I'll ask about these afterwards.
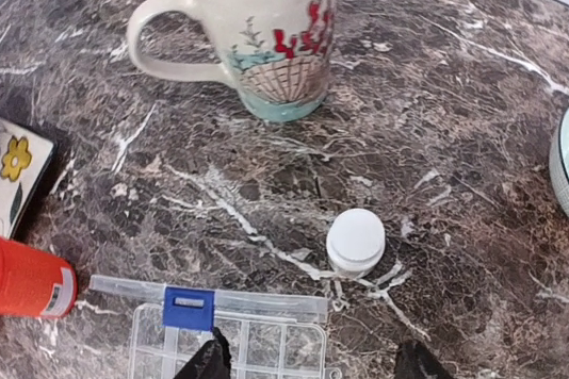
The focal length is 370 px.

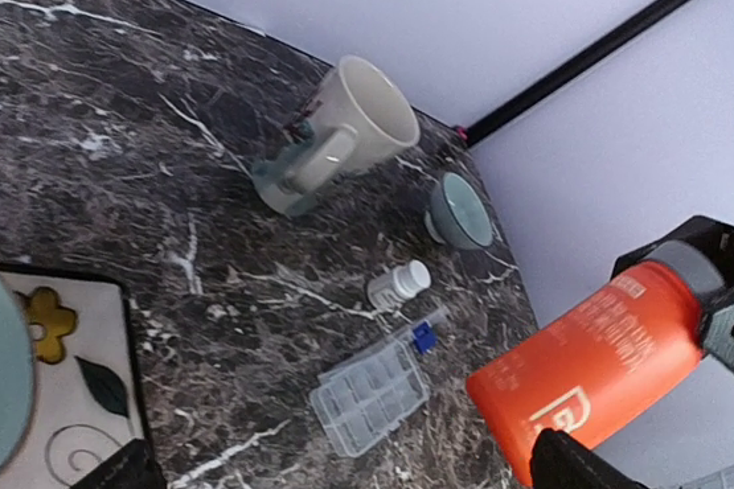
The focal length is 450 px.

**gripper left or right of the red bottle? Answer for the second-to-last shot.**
Right

